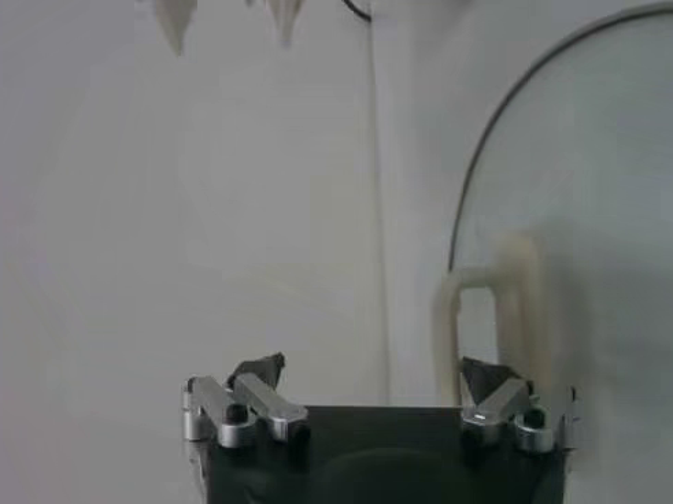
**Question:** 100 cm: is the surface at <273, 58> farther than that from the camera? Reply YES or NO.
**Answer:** NO.

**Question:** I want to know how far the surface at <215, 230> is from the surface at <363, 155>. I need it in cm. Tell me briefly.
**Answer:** Around 20.1 cm, point to point.

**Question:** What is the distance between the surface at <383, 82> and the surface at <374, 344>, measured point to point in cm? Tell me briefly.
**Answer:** ~30.8 cm

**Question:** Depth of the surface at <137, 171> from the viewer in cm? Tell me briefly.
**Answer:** About 52.6 cm from the camera.

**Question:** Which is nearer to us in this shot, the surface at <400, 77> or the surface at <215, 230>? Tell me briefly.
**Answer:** Should be the surface at <400, 77>.

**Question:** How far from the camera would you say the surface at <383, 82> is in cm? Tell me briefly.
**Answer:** It's roughly 50.4 cm from the lens.

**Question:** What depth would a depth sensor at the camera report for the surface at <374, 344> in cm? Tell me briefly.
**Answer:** I'd estimate 55.4 cm.

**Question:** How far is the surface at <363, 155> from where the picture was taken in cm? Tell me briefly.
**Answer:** I'd say 56.0 cm.

